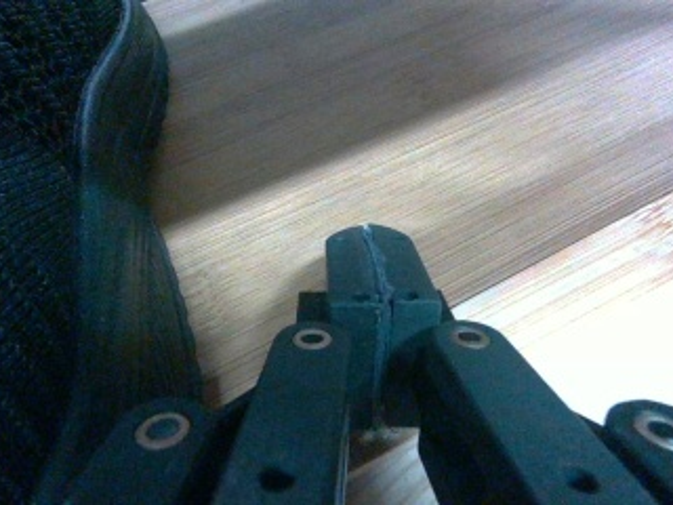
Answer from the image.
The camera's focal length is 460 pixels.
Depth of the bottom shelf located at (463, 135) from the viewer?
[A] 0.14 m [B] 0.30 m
A
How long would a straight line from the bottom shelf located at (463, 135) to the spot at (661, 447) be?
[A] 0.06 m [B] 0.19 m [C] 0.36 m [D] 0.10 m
D
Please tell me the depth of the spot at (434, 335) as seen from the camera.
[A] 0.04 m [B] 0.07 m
B
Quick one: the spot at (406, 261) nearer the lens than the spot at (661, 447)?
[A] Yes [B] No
B
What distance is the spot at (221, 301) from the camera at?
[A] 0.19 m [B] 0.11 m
B
